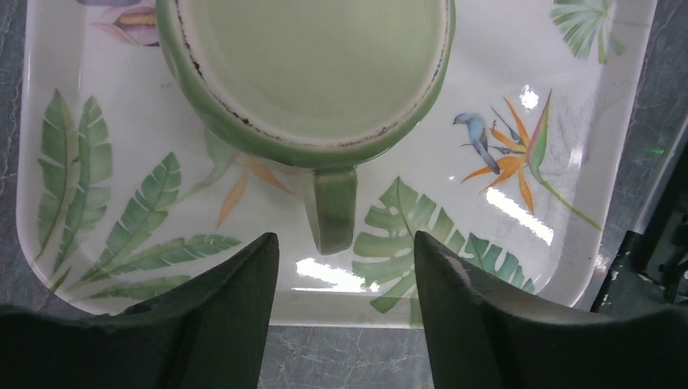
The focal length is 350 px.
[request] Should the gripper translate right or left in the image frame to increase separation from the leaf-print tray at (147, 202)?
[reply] right
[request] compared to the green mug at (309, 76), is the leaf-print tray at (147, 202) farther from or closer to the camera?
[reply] farther
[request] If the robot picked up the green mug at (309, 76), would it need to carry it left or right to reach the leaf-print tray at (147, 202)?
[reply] left
